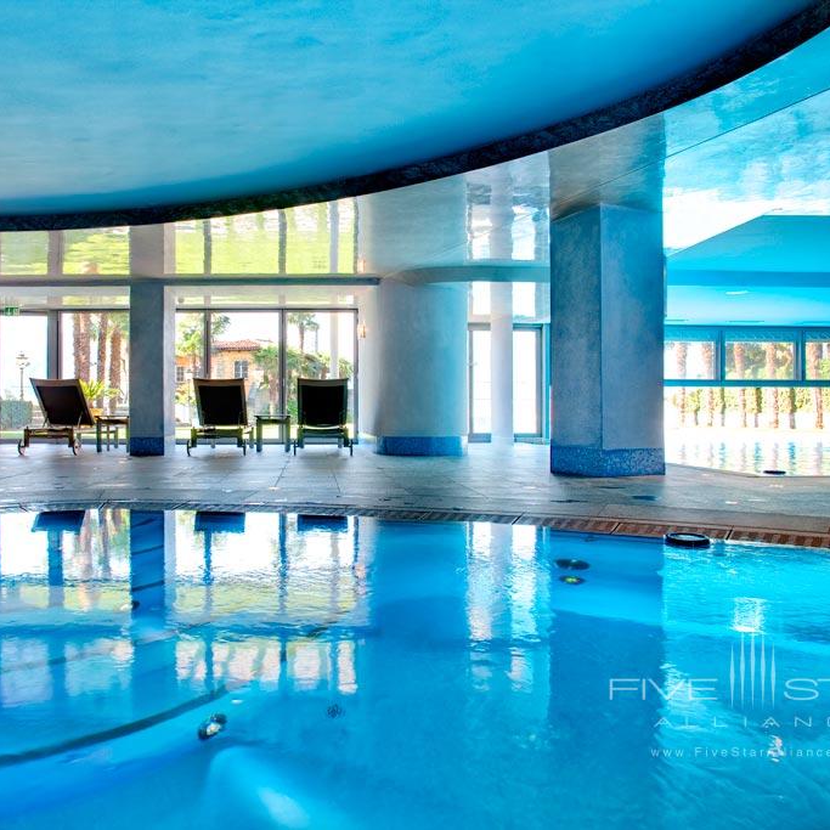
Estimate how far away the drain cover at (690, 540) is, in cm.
441.0
